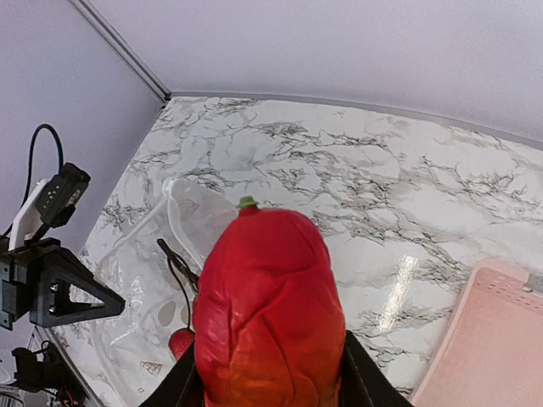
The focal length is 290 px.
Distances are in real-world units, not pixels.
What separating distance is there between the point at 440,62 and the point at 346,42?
146 mm

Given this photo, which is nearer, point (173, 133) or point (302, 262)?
point (302, 262)

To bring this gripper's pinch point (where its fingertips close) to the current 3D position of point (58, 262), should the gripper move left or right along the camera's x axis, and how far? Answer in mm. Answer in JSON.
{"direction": "left", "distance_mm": 172}

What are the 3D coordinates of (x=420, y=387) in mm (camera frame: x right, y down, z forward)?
(148, 177, 212)

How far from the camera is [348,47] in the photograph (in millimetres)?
399

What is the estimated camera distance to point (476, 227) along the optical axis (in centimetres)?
31.9

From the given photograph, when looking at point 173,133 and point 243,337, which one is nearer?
point 243,337

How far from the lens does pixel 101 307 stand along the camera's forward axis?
21.9cm

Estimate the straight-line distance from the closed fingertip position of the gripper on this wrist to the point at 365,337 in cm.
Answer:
28.5

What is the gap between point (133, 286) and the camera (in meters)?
0.51

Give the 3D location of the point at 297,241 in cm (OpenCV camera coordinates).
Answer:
(0.9, 1.0, 7.7)

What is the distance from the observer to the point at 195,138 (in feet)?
2.02

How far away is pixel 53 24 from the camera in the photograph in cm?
47.7

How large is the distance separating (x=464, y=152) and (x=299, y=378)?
0.44 meters

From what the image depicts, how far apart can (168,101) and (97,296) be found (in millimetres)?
690

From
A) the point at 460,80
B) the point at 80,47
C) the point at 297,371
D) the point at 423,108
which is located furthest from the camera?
the point at 80,47

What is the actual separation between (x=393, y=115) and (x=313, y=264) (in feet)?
1.48

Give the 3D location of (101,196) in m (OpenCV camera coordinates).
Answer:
(-0.440, -0.014, 0.709)

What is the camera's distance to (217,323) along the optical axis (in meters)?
0.07

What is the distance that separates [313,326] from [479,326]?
1.105 ft

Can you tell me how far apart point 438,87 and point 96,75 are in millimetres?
757

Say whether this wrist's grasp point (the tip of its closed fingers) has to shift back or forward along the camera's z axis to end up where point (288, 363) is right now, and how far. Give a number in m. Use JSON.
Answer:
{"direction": "back", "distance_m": 0.028}

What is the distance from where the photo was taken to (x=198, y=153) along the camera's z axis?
589mm

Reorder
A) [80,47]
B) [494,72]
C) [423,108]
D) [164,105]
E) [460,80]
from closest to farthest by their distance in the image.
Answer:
[494,72] → [460,80] → [423,108] → [80,47] → [164,105]

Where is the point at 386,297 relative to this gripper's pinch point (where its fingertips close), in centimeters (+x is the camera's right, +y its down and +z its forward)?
(15.3, 6.9, 24.1)

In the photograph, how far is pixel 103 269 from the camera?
0.56m

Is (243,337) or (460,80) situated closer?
(243,337)
